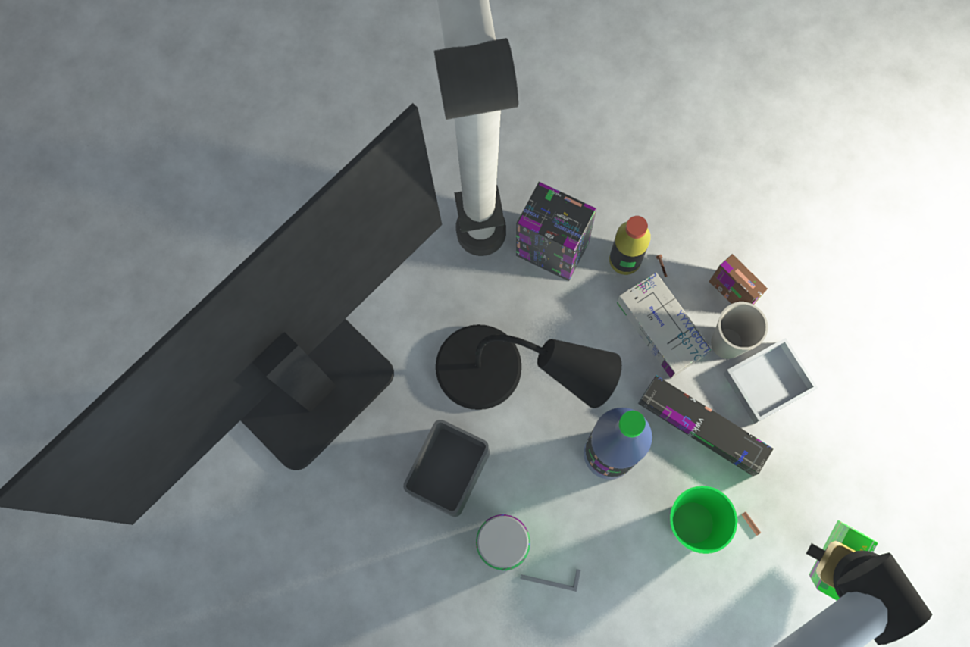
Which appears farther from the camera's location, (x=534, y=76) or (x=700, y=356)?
(x=534, y=76)

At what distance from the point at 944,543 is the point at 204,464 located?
1.086m

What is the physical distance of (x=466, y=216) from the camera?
141.2 centimetres

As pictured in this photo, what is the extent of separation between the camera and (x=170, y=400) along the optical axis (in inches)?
43.54

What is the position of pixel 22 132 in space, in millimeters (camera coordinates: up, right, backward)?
(315, -763, -1611)

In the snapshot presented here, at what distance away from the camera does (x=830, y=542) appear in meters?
1.314

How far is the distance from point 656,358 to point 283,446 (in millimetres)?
576

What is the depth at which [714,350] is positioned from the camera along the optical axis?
1477 millimetres

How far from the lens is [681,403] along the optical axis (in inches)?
56.25

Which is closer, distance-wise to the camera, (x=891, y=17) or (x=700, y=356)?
(x=700, y=356)

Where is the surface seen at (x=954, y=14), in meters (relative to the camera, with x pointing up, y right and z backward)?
(0.511, 0.775, -1.614)

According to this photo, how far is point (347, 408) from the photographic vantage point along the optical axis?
57.83 inches

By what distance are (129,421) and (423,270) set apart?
583mm

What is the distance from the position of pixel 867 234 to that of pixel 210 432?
1.026m

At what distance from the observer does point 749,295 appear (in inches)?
55.94

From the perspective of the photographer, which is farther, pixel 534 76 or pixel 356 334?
pixel 534 76

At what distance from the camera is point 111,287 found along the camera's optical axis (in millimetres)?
1539
